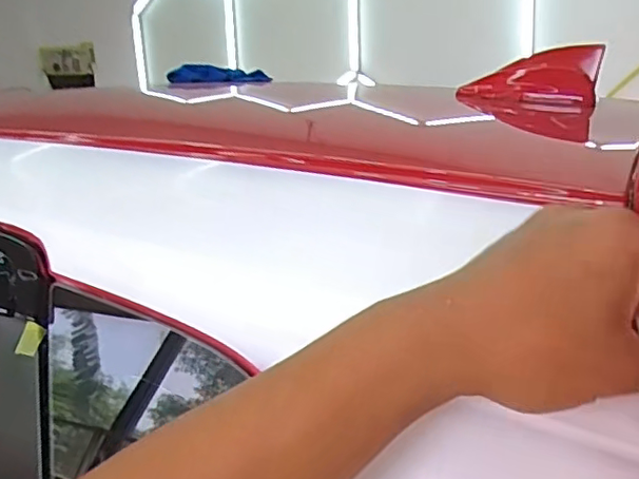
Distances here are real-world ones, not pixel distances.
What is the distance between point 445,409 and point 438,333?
0.103m

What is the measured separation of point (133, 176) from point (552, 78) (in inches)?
21.69

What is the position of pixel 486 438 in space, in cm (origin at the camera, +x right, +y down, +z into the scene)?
(8.7, 10.3, 31.9)

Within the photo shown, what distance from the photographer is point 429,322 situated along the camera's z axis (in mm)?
245

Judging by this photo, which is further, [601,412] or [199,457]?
[601,412]

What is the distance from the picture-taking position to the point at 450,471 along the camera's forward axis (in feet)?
1.050

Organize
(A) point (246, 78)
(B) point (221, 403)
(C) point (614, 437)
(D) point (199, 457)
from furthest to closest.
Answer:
(A) point (246, 78) > (C) point (614, 437) > (B) point (221, 403) > (D) point (199, 457)

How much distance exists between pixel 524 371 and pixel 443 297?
4.2 cm

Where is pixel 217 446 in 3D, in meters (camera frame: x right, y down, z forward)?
(-0.038, 0.078, 0.230)

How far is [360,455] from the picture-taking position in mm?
243

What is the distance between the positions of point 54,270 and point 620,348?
385 millimetres

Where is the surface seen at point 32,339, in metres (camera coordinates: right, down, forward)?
(-0.205, 0.071, 0.438)

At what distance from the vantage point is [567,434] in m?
0.306

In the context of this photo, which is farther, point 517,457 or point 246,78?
point 246,78

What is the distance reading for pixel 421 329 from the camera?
244mm

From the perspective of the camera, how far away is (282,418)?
23.5 centimetres

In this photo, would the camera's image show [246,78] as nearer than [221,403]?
No

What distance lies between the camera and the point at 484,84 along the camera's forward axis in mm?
836

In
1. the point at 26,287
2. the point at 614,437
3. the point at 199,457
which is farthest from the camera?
the point at 26,287

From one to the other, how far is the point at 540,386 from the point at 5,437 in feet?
1.279

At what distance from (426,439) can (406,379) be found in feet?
0.344

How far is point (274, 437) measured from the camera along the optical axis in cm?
23.2

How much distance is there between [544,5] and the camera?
2648 millimetres
